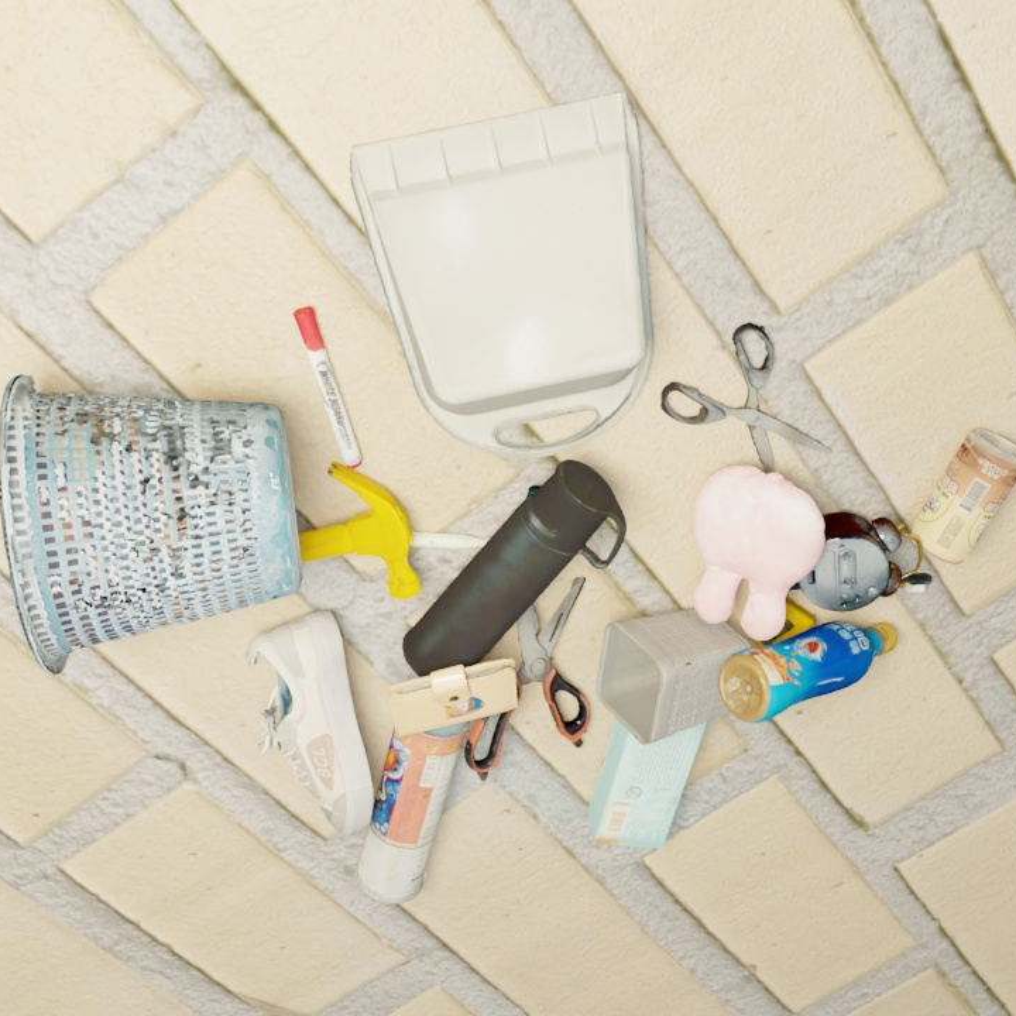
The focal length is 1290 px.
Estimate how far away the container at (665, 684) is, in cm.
120.0
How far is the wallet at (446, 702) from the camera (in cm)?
115.7
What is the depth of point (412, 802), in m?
1.227
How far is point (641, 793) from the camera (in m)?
1.272
